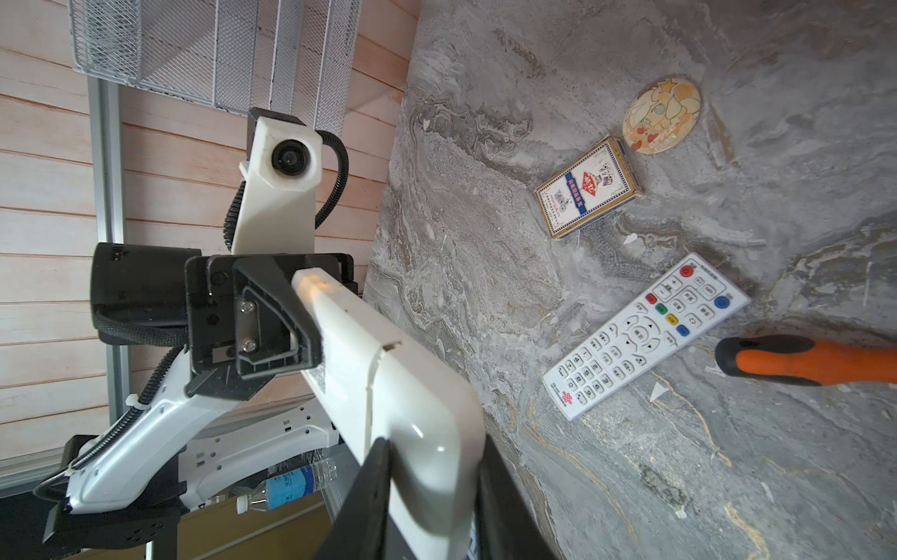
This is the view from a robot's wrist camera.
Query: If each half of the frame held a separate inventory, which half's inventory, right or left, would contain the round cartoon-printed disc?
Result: Right
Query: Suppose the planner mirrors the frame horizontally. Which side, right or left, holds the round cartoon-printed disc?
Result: Left
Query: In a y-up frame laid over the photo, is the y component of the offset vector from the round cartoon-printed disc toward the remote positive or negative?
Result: Negative
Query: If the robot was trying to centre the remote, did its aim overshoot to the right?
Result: No
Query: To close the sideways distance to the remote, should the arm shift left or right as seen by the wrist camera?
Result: Right
